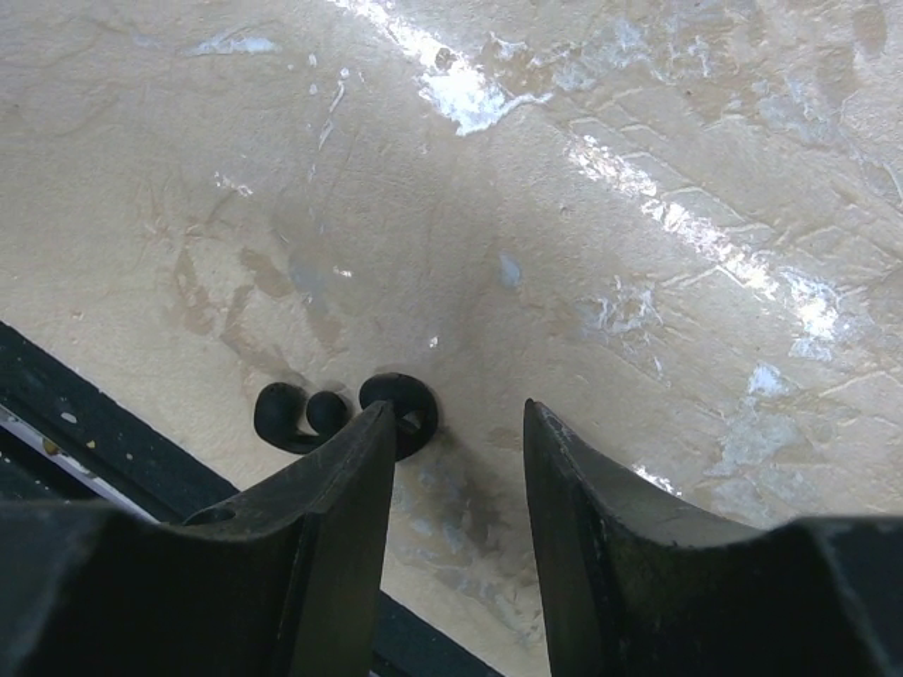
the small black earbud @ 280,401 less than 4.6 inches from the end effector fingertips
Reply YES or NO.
YES

